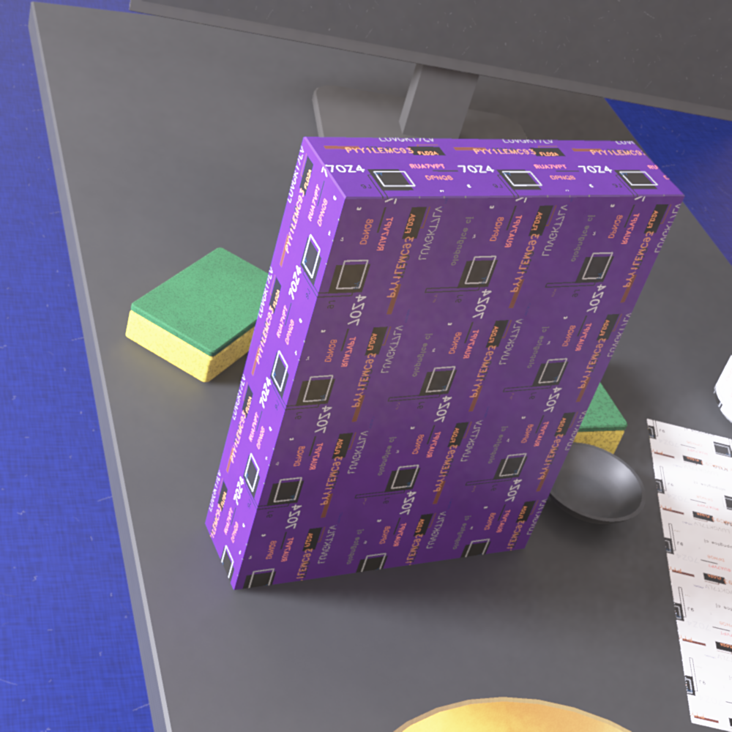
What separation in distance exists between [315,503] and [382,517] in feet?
0.178

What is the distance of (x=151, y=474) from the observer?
2.973ft

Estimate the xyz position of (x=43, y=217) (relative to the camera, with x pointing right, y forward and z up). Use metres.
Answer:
(-0.502, 2.175, 0.232)

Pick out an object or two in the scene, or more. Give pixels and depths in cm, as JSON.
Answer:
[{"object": "box", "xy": [428, 348], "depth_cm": 77.2}, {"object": "bowl", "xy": [597, 486], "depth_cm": 100.6}]

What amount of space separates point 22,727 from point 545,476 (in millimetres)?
788

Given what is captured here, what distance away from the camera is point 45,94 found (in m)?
1.271

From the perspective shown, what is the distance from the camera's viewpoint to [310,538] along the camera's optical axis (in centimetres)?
84.1

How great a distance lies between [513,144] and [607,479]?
1.084 feet

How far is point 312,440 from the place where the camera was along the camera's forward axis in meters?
0.784

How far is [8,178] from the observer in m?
2.234

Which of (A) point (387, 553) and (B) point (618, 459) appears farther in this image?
(B) point (618, 459)

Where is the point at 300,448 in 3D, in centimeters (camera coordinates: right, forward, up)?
(-3.7, 78.4, -4.6)

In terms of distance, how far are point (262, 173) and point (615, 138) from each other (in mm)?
434

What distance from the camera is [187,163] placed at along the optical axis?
122.0cm

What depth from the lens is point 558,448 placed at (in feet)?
2.889

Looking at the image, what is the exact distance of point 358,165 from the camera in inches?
27.80

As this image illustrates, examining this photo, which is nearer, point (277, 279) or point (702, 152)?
point (277, 279)

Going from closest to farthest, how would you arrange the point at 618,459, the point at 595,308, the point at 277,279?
the point at 277,279 → the point at 595,308 → the point at 618,459
